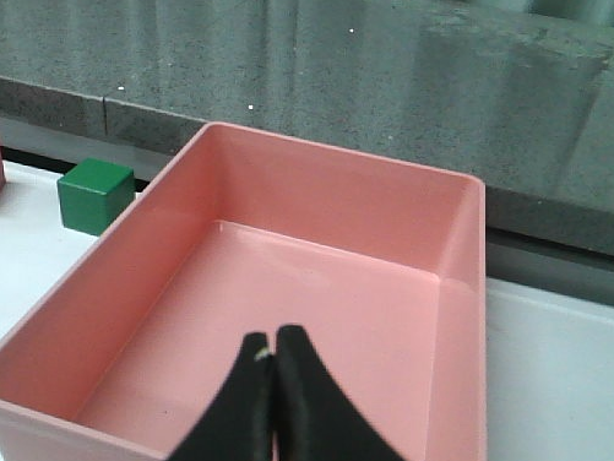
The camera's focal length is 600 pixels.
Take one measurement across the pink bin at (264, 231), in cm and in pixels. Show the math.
Physical span ≈ 25.9 cm
Opposite edges: (19, 321), (484, 317)
Apparent span = √((484 − 19)² + (321 − 317)²) = 465 px
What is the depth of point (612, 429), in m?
0.421
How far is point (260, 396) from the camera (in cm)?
8.7
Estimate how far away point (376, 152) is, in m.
0.530
